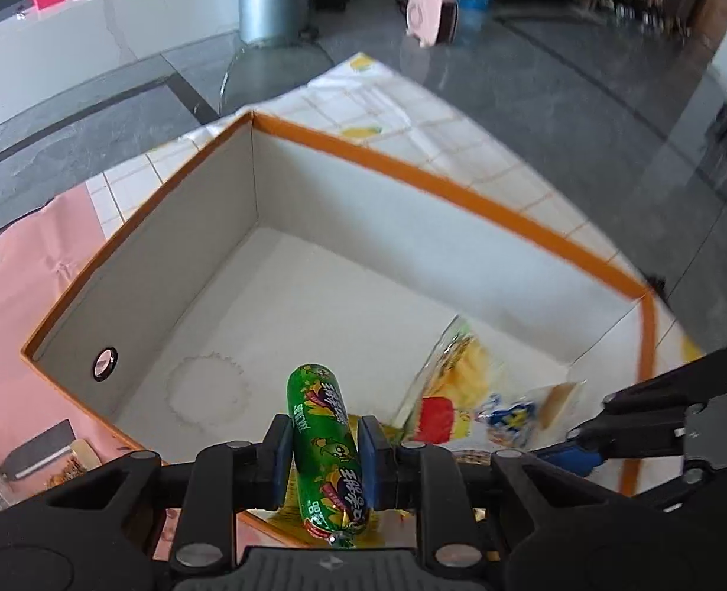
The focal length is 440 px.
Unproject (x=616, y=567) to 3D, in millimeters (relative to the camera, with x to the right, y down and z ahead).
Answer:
(40, 40, 50)

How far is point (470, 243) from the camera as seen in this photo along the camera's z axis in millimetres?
282

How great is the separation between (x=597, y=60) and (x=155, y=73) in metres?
2.007

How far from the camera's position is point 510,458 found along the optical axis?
3.63 inches

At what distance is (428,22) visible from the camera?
1.385 m

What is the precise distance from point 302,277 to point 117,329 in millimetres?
140

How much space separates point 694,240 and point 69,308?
1533 millimetres

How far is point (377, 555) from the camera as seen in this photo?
0.194ft

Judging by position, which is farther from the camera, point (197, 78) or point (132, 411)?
point (197, 78)

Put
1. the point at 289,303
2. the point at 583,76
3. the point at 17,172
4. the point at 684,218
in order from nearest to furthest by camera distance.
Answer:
the point at 289,303 → the point at 17,172 → the point at 684,218 → the point at 583,76

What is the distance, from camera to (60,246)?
0.305 metres

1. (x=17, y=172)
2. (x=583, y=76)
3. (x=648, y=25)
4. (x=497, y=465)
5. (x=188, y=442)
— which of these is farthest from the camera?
(x=648, y=25)

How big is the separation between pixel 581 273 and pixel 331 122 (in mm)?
297

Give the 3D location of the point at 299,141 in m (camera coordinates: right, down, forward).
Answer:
(-0.040, -0.099, 0.270)

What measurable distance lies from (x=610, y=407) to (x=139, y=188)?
1.265ft

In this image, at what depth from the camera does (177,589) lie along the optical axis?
47mm

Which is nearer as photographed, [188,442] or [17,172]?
[188,442]

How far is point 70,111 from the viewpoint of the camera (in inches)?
40.95

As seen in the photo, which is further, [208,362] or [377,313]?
[377,313]

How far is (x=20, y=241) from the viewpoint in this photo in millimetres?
304

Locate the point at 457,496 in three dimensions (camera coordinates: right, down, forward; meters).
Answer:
(0.019, 0.038, 0.077)

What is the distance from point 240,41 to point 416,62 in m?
0.616

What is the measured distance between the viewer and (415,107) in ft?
1.550
